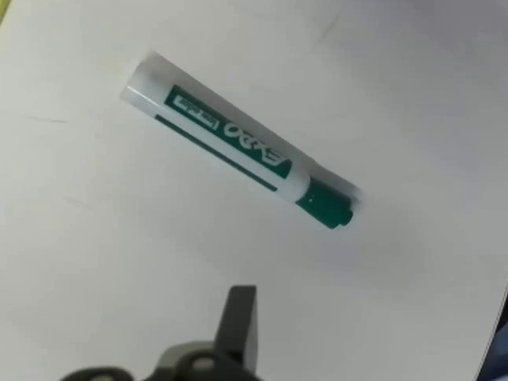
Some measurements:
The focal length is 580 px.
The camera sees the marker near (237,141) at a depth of 25.7 cm.
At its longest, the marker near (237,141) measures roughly 11.9 cm.
